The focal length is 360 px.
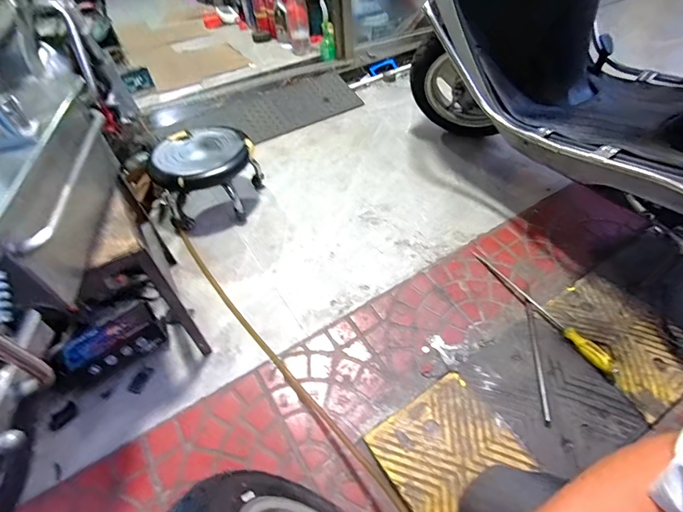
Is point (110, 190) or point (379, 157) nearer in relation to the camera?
point (110, 190)

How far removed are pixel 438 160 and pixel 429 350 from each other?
0.756 metres

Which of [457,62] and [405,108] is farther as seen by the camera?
[405,108]

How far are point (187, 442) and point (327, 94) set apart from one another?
4.983 feet

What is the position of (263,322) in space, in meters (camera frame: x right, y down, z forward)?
(-0.195, 0.167, 0.905)

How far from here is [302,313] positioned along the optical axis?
3.013 ft

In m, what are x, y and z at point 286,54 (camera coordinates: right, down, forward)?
(-0.301, -1.103, 1.981)

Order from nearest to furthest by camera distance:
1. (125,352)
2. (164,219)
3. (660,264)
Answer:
(125,352)
(660,264)
(164,219)

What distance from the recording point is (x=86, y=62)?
66.5 cm

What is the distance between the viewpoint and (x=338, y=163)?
1.366 metres

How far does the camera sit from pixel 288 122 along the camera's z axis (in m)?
1.580

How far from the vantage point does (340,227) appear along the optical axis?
1.123m

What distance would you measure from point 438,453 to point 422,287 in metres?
0.395

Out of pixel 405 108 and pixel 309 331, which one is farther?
pixel 405 108

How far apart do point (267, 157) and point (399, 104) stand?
2.226 ft

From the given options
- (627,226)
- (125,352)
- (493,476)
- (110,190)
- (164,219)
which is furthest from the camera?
(164,219)

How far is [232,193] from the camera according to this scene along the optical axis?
110.7 centimetres

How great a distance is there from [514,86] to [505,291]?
553 mm

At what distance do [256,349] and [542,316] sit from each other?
27.19 inches

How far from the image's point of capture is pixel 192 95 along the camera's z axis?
1.727 m

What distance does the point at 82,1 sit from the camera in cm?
168.8

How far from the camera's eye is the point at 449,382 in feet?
2.595

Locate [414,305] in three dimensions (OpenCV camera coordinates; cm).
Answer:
(18.7, 12.8, 92.6)
